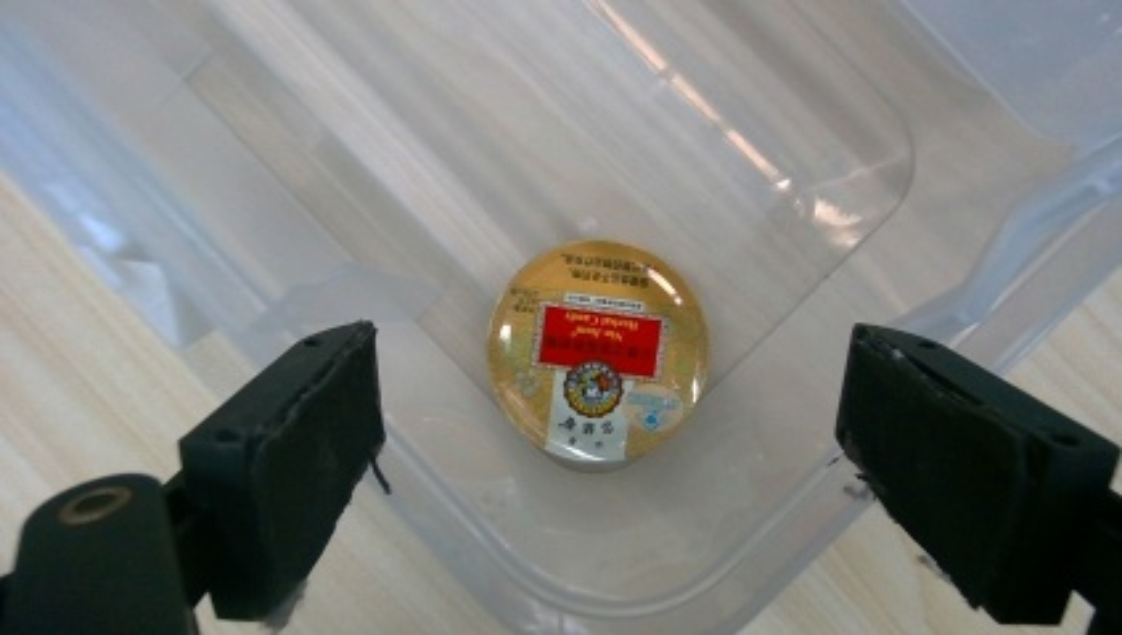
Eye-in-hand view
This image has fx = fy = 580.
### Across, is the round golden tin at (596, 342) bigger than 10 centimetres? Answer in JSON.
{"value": false}

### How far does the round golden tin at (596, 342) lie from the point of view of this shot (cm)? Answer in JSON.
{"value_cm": 17.5}

